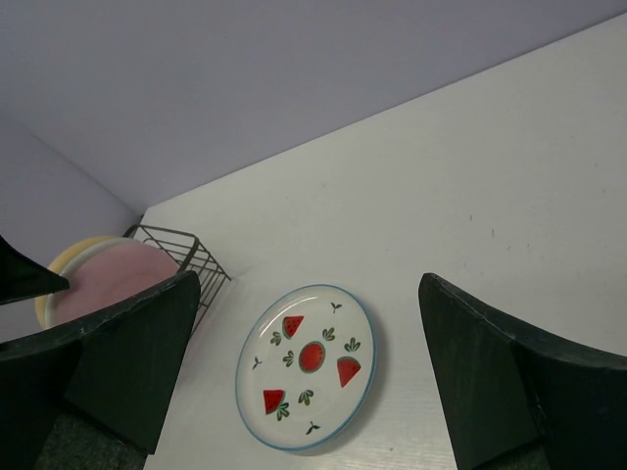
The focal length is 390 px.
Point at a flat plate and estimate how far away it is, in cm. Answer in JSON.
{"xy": [309, 367], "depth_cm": 48.0}
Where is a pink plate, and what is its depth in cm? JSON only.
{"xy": [103, 279], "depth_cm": 53.5}
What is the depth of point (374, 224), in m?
0.569
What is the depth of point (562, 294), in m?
0.382
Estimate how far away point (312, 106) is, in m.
0.734
